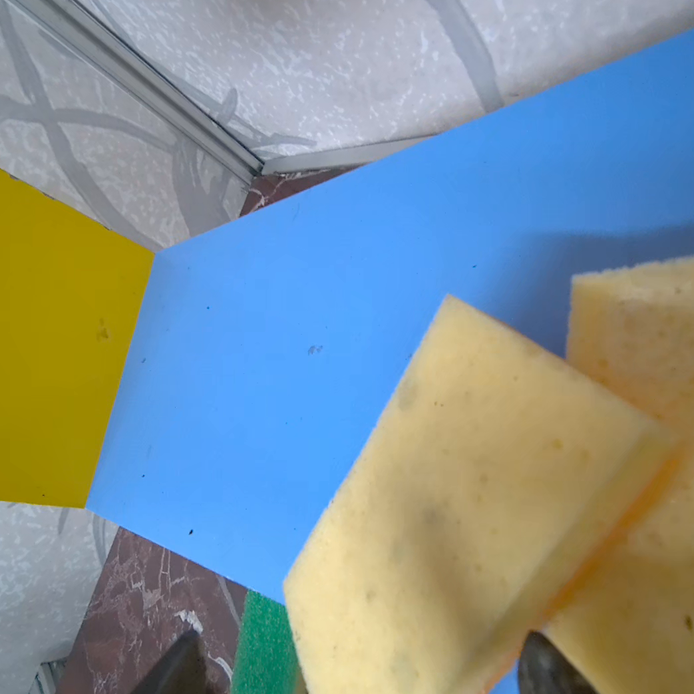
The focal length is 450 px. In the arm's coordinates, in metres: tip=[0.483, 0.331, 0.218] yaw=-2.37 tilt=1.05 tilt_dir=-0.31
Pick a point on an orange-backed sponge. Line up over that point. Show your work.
Orange-backed sponge: pixel (466, 489)
Going straight down, the gripper lands at: (410, 643)
Gap right in the picture ≈ 0.020 m
Gap up in the picture ≈ 0.032 m
Picture right, in the arm's axes = (cos(yaw), sin(yaw)) = (cos(-2.37), sin(-2.37)) = (-0.717, -0.697)
Picture up, in the arm's axes = (-sin(yaw), cos(yaw)) = (0.697, -0.717)
Move = gap right × picture right + gap up × picture up = 0.020 × (-0.717, -0.697) + 0.032 × (0.697, -0.717) = (0.008, -0.037) m
New position = tip + move = (0.483, 0.331) + (0.008, -0.037) = (0.491, 0.294) m
Length of the move = √(0.008² + (-0.037)²) = 0.038 m
Already lined up (within 0.02 m)? 0.038 ≥ 0.02, so no
